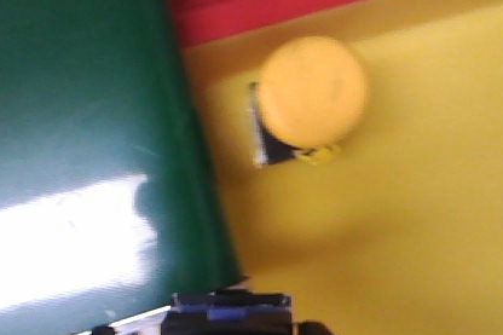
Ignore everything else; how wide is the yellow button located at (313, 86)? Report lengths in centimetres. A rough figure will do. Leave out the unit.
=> 4
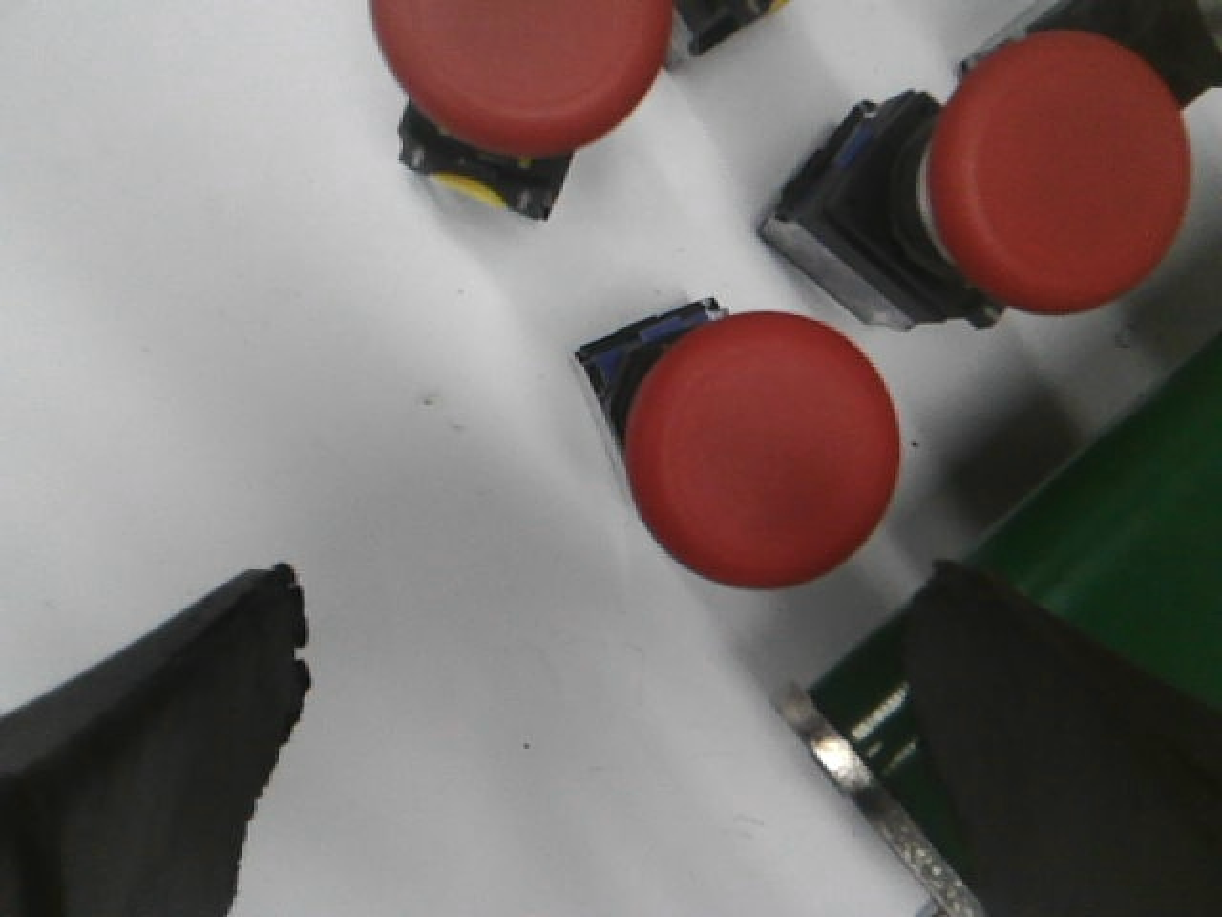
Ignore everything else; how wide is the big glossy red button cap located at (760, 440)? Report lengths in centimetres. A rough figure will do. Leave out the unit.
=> 4
